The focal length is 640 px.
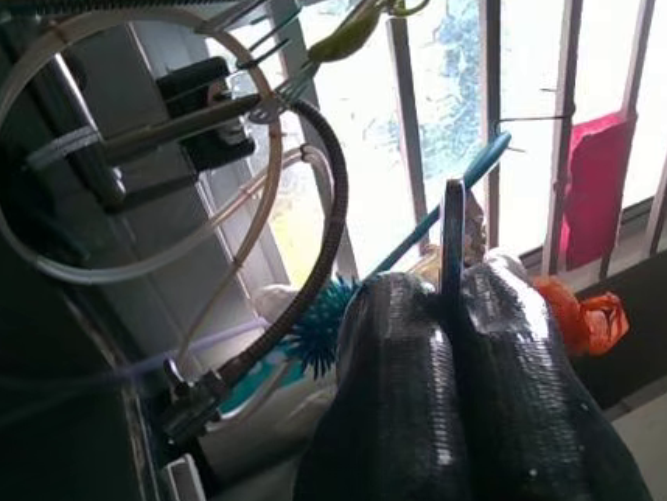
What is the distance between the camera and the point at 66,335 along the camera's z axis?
545mm

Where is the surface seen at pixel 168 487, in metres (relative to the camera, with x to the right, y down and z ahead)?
(-0.138, 0.201, 0.530)

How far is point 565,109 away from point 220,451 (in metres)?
0.567

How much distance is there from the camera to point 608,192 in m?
0.853

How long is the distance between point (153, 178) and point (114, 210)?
4.2cm

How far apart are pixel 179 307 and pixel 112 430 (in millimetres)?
141

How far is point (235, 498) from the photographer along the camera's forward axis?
58.8cm

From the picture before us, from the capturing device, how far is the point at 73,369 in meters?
0.565

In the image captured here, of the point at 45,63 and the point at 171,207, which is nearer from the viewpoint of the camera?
the point at 45,63

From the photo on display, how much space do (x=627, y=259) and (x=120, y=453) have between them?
80.6 centimetres

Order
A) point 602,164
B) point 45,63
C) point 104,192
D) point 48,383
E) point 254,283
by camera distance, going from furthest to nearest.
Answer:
point 602,164
point 254,283
point 48,383
point 104,192
point 45,63

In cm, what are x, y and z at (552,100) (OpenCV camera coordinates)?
(28.1, -19.2, 76.6)

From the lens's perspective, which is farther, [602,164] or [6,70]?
[602,164]

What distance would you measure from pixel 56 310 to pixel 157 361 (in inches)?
4.60

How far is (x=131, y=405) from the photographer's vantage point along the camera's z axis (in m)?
0.565

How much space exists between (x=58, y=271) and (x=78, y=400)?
14.0 cm

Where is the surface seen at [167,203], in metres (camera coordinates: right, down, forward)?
(-0.146, -0.042, 0.564)

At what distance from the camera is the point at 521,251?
35.36 inches

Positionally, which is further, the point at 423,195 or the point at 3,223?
the point at 423,195

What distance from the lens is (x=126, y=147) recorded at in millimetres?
482

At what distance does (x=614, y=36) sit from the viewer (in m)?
0.757

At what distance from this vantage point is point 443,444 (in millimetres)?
60

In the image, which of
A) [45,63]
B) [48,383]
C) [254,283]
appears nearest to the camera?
[45,63]
